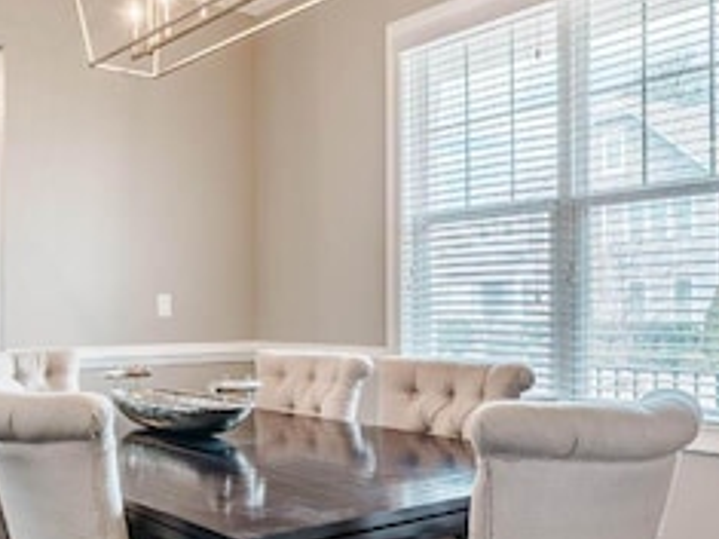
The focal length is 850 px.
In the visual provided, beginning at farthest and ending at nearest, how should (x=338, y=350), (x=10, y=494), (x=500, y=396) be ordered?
1. (x=338, y=350)
2. (x=500, y=396)
3. (x=10, y=494)

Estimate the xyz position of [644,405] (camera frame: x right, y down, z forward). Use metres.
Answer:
(0.46, 0.23, 1.46)

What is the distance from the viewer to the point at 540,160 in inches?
146

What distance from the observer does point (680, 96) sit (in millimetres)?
3257

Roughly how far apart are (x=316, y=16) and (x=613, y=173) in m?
1.99

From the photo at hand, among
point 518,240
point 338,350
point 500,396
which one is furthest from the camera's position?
point 338,350

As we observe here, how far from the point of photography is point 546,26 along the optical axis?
145 inches

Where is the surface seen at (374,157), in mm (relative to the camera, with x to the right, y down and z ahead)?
(56, -558, 4348)

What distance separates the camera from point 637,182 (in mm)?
3368

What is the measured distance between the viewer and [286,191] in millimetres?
4857

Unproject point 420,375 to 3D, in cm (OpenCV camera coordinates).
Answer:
(18, 34, 276)

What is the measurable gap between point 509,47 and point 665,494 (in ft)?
8.75

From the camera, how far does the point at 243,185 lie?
4986mm

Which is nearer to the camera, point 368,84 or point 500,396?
point 500,396

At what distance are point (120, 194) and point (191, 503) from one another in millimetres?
3059

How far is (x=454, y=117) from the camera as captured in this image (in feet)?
13.3

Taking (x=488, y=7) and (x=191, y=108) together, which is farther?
(x=191, y=108)

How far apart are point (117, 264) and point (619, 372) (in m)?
2.58

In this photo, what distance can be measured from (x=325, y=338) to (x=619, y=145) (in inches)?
72.9

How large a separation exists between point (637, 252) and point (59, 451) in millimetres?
2474

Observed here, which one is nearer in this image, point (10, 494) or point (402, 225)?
point (10, 494)

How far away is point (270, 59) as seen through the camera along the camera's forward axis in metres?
4.98

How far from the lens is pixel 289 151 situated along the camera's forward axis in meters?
4.84
